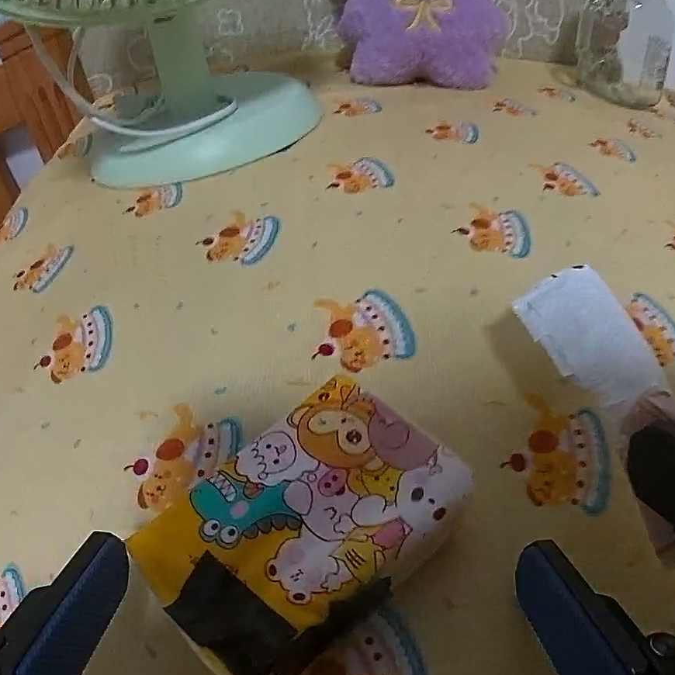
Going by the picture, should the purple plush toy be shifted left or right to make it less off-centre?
Left.

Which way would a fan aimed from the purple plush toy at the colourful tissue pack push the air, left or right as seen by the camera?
Left.

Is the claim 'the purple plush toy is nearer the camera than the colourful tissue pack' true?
No.

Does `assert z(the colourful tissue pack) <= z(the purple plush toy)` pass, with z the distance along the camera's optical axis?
Yes.

